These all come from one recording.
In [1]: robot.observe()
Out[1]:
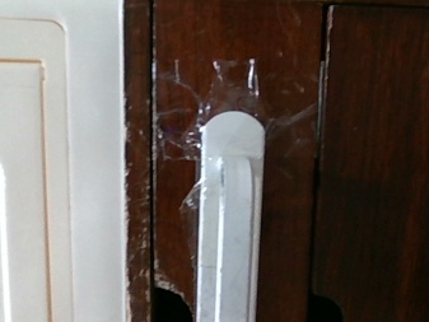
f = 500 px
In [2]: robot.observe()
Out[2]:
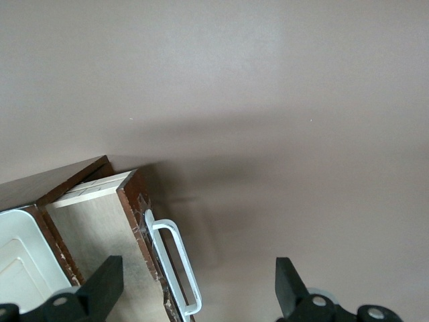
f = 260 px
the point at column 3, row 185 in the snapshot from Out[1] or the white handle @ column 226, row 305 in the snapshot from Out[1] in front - The white handle @ column 226, row 305 in the snapshot from Out[1]
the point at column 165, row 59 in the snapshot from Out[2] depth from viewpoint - 44.6 cm
